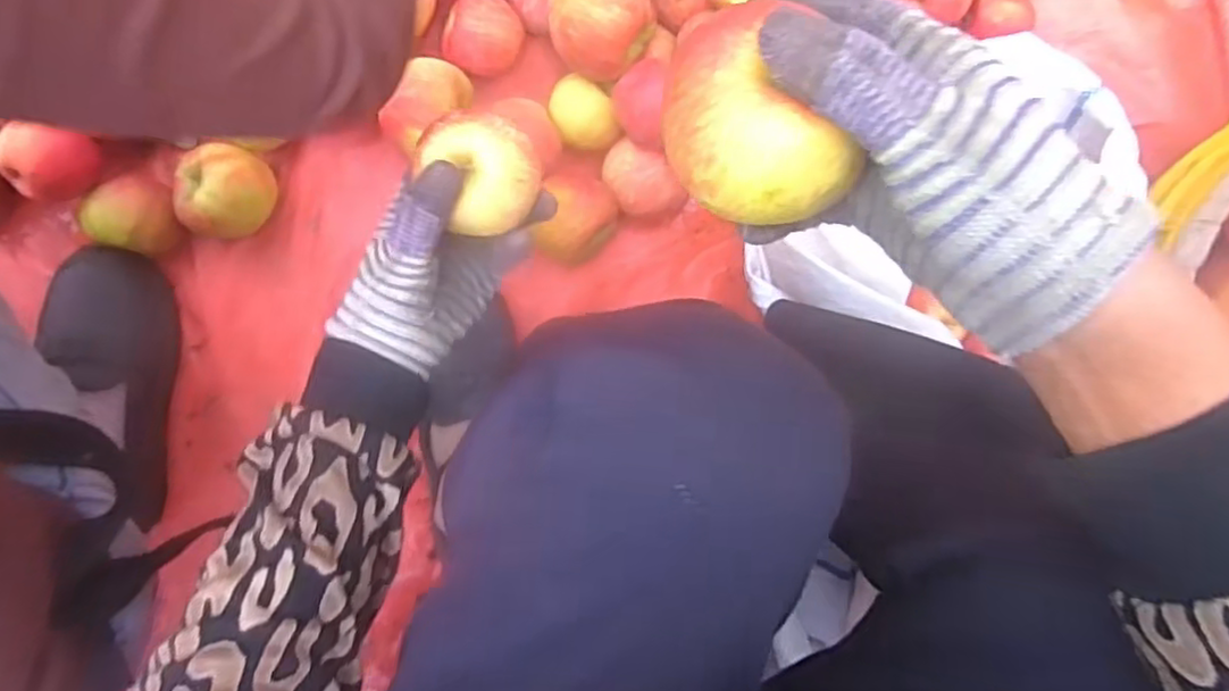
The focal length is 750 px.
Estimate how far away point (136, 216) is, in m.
0.57
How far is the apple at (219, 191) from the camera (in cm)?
60.2
